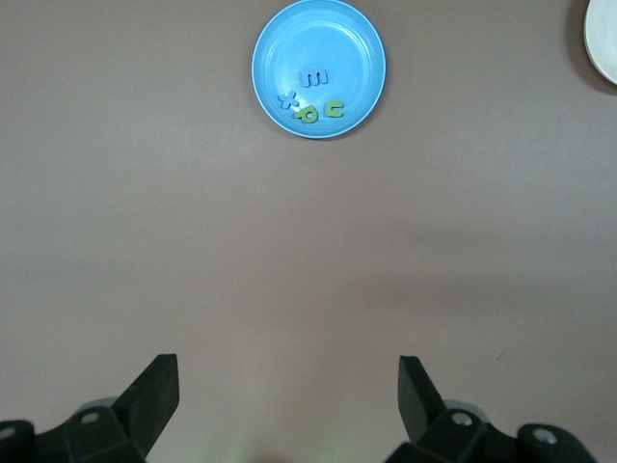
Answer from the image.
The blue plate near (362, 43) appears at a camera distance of 55.8 cm.
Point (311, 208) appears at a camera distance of 61.1 cm.
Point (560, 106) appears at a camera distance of 57.1 cm.
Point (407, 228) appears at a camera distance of 60.9 cm.
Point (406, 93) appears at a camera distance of 57.7 cm.
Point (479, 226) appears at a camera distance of 60.4 cm.
